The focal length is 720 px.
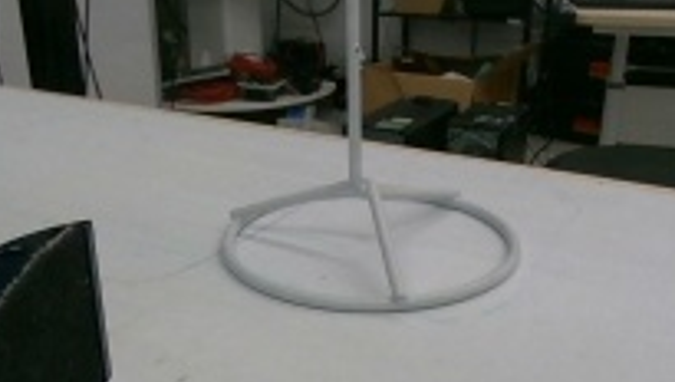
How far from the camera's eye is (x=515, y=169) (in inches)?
17.61

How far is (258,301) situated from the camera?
0.282 metres

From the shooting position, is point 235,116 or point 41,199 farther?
point 235,116

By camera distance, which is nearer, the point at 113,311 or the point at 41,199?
the point at 113,311

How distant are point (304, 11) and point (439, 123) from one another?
78.88 inches

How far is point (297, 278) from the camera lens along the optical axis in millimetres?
304

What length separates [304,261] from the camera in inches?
12.51

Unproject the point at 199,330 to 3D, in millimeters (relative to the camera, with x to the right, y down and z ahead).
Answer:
(-51, 52, 260)

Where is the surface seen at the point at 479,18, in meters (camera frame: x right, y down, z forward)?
(0.602, -0.733, 3.089)

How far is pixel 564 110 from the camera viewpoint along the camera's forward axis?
2.975 m

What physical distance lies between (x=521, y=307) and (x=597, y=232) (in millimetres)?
95

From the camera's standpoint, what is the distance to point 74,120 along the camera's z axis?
572mm

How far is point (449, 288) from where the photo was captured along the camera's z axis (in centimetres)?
29.5

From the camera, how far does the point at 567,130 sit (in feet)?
9.804

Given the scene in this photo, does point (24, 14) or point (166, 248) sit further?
point (24, 14)

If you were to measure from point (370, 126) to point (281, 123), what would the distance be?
1345mm

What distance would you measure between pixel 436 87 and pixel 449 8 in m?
0.670

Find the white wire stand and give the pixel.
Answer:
(370, 251)
